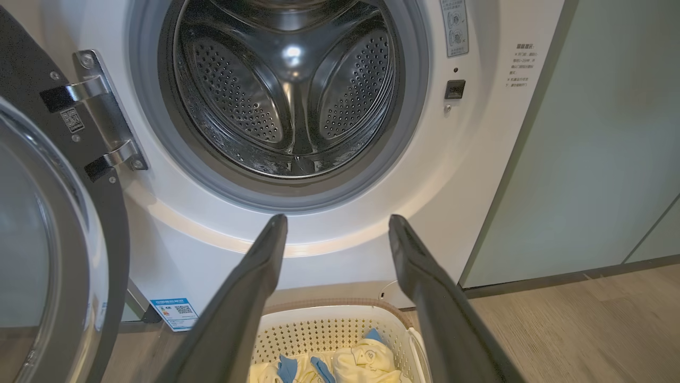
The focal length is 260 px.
pixel (571,105) depth estimate - 32.4 cm
the basket at (330,322) to pixel (90,240) straight line - 39.4 cm
depth reading for the basket at (330,322) - 47.3 cm
